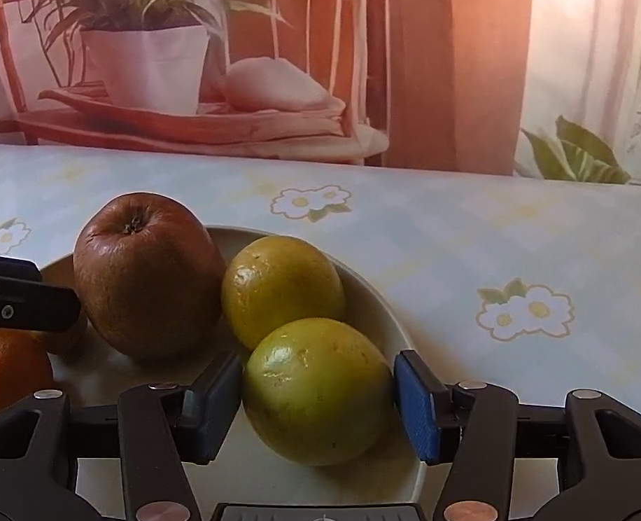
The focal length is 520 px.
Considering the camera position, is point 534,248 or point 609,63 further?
point 609,63

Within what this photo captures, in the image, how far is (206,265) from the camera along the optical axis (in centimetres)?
19.0

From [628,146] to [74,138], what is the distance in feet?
1.793

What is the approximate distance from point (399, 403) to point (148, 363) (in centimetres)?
11.4

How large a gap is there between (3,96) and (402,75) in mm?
451

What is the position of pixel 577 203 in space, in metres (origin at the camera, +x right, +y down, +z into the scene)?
(0.151, -0.032, 0.281)

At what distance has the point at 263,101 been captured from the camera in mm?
424

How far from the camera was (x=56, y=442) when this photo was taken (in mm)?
72

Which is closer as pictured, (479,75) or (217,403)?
(217,403)

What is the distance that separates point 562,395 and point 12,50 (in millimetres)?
578

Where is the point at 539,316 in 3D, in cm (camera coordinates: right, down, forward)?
(9.6, 2.5, 21.5)

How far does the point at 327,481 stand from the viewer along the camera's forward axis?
159mm

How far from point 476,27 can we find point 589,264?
21.2cm

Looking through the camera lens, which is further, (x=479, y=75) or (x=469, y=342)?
(x=479, y=75)

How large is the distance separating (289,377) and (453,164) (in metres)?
0.353

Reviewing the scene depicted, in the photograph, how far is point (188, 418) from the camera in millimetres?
98

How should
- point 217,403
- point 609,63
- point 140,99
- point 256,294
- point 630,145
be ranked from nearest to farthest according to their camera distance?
1. point 217,403
2. point 256,294
3. point 609,63
4. point 630,145
5. point 140,99

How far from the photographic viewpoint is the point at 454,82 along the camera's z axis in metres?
0.389

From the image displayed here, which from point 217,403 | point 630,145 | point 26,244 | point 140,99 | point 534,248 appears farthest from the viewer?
point 140,99

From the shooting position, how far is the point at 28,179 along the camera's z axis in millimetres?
345

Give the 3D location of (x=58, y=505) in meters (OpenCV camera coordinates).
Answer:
(-0.033, 0.032, 0.056)

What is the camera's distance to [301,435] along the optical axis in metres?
0.127

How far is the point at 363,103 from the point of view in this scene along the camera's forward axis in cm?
41.2
